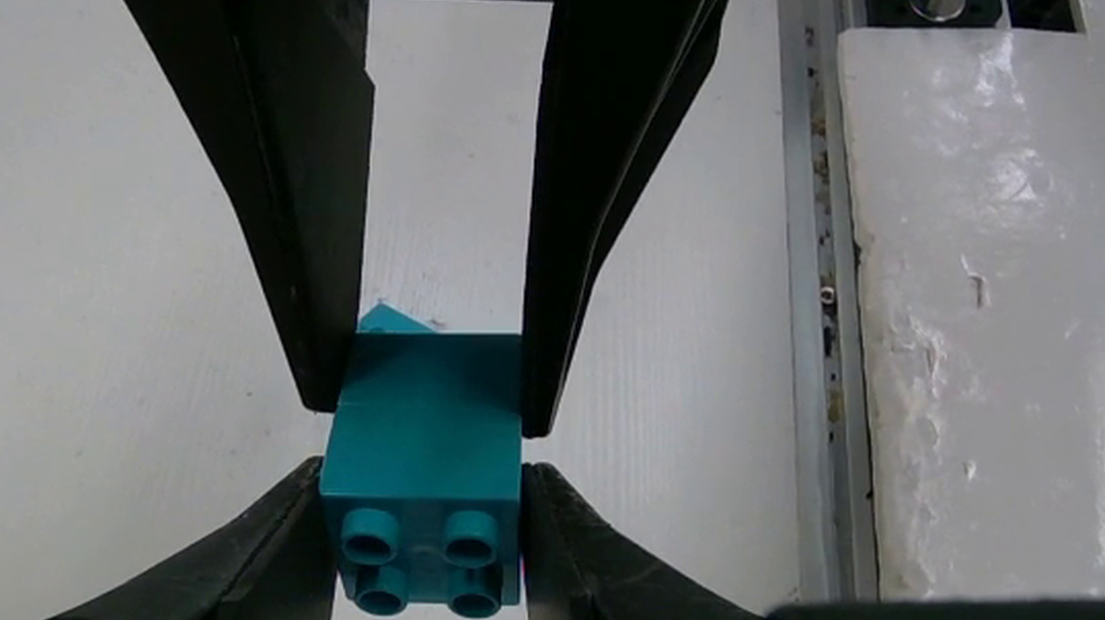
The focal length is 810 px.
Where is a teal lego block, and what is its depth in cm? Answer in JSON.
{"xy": [422, 460], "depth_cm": 12.7}
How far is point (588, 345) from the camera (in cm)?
41.5
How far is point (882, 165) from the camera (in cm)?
43.1
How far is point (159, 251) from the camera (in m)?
0.464
